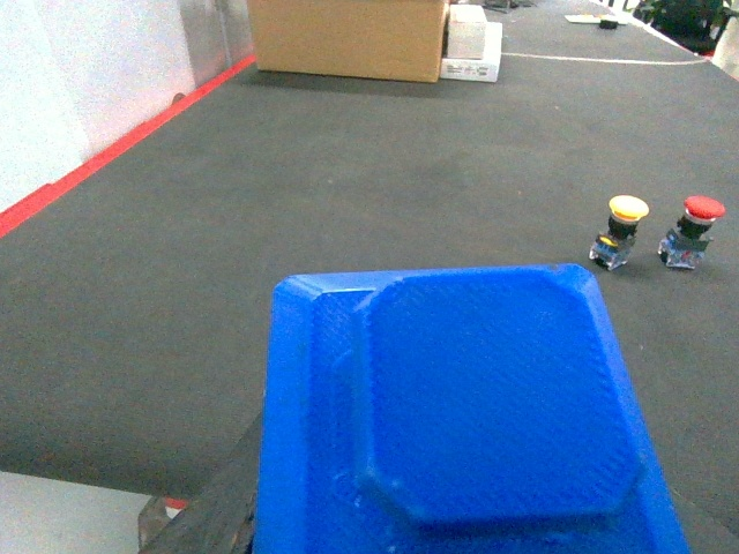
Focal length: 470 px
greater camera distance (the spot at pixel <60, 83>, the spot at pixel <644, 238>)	The spot at pixel <60, 83>
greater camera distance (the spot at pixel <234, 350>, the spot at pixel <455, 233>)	The spot at pixel <455, 233>
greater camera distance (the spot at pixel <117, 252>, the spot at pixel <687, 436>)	The spot at pixel <117, 252>
